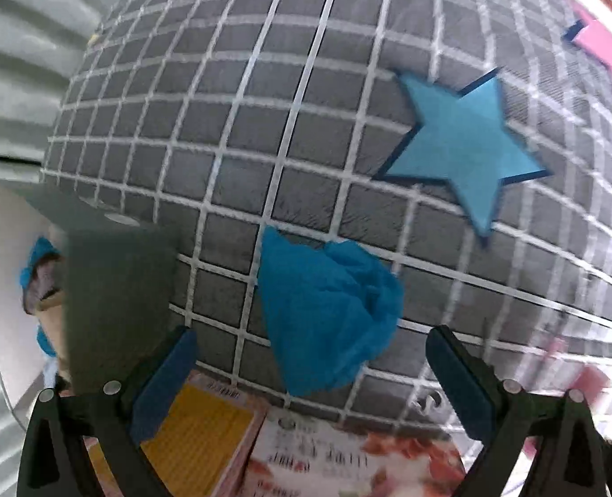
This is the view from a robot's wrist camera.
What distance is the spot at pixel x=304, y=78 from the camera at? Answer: ~0.157 m
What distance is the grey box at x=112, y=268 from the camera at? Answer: ~0.113 m
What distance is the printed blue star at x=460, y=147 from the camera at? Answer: ~0.145 m
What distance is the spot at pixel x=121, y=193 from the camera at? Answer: ~0.182 m
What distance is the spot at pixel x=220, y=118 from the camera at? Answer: ~0.166 m
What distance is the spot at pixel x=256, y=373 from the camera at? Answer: ~0.176 m
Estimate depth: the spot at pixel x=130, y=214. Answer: ~0.181 m
